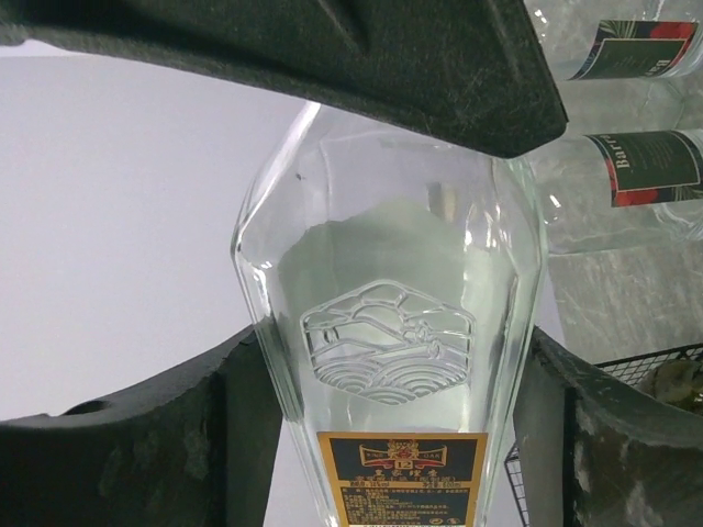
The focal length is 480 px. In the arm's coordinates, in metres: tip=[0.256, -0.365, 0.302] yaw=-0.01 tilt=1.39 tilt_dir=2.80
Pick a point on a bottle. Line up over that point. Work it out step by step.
Bottle: pixel (390, 246)
Going straight down, the gripper lands: right of the picture
Gap right in the picture ≈ 0.033 m (as if seen from straight overhead; perspective puts the point's pixel left of the landing spot)
Gap up in the picture ≈ 0.046 m
Picture right, in the arm's axes = (cos(yaw), sin(yaw)) = (cos(-0.01), sin(-0.01)) = (1.000, -0.010)
Picture up, in the arm's axes = (-sin(yaw), cos(yaw)) = (0.010, 1.000)
Move = gap right · picture right + gap up · picture up = 0.033 · (1.000, -0.010) + 0.046 · (0.010, 1.000) = (0.033, 0.046) m
Target = tip + move = (0.256, -0.365) + (0.033, 0.046) = (0.289, -0.319) m
Length of the move = √(0.033² + 0.046²) = 0.057 m
Lined up already (within 0.02 m)? 0.057 ≥ 0.02, so no
